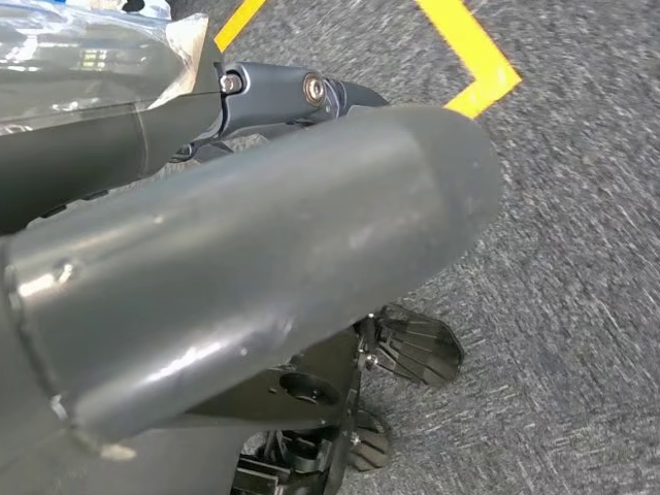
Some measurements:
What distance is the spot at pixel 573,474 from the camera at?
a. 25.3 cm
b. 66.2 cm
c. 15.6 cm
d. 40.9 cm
b
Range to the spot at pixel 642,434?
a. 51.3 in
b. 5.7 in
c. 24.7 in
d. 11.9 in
c
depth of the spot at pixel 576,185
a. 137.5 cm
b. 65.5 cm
b
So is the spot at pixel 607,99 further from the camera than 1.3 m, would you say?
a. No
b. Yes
a
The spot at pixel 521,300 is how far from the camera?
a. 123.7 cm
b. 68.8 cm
b
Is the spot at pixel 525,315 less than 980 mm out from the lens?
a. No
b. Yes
b
